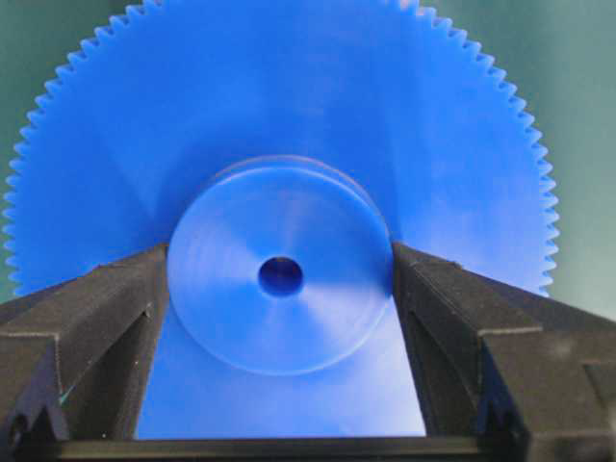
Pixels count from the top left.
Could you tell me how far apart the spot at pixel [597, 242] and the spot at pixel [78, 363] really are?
23.3 centimeters
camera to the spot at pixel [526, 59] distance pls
24.3 centimeters
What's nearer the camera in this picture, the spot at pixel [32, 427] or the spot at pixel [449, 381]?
The spot at pixel [32, 427]
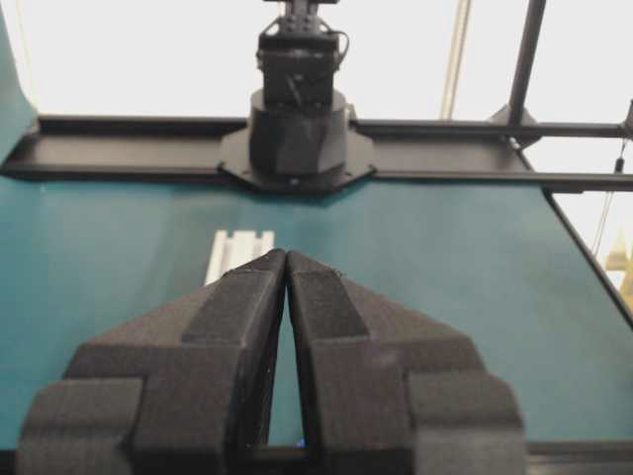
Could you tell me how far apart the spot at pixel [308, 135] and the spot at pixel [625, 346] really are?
40.6 centimeters
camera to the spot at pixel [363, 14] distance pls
105.1 centimeters
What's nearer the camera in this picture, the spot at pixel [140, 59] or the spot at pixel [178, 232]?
The spot at pixel [178, 232]
